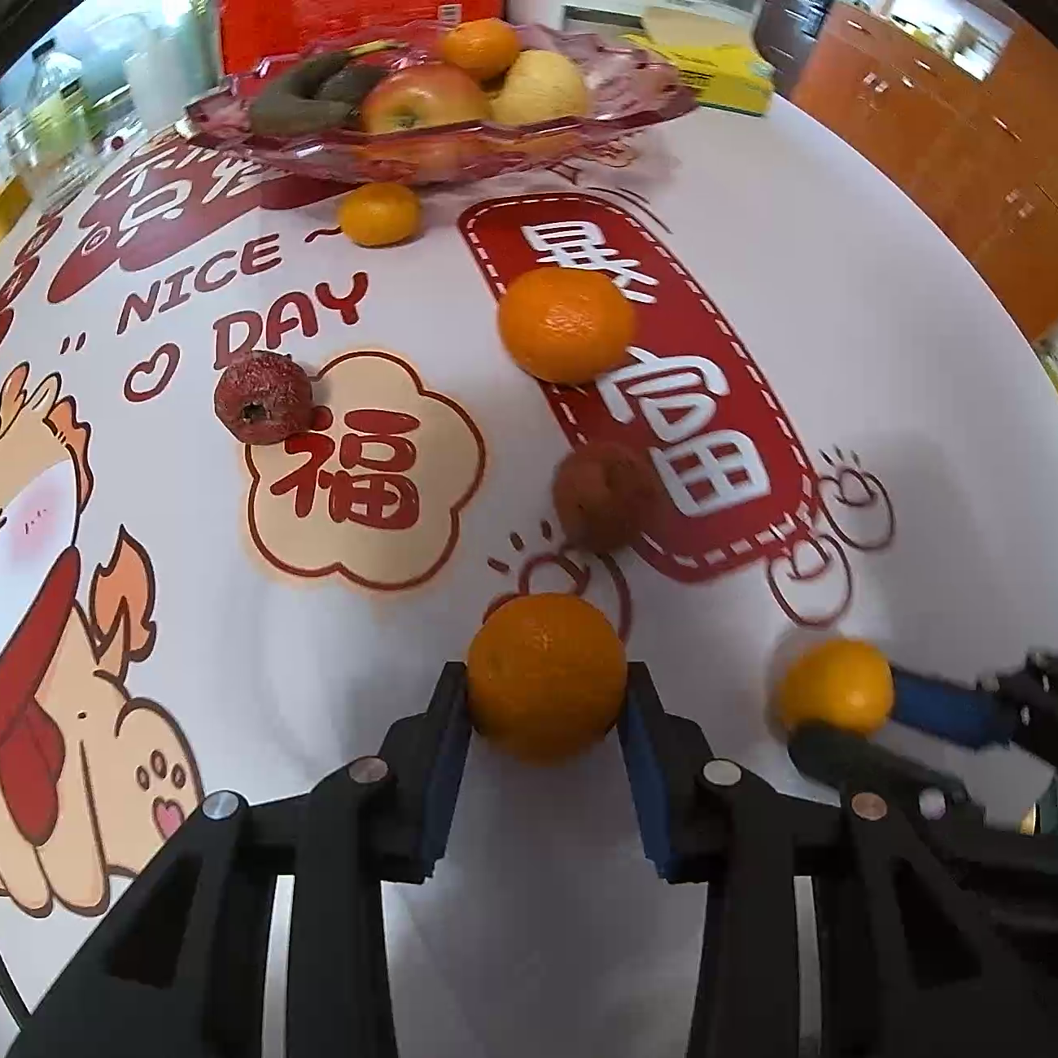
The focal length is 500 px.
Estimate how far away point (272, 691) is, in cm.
12.4
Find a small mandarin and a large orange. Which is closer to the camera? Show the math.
Small mandarin: pixel (379, 214), depth ≈ 16.6 cm
Large orange: pixel (545, 676), depth ≈ 10.0 cm
Compare the depths: 10.0 < 16.6
Answer: large orange
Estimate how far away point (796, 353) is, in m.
0.193
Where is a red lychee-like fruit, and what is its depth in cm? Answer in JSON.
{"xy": [263, 397], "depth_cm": 12.9}
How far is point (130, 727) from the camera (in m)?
0.112
